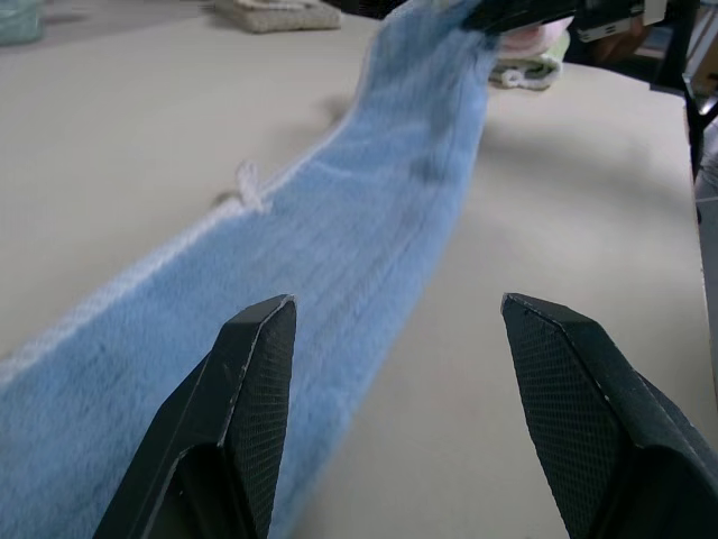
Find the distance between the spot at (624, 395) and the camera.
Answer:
Around 2.5 in.
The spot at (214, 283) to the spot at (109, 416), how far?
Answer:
approx 2.7 in
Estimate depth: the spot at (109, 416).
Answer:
5.4 in from the camera.
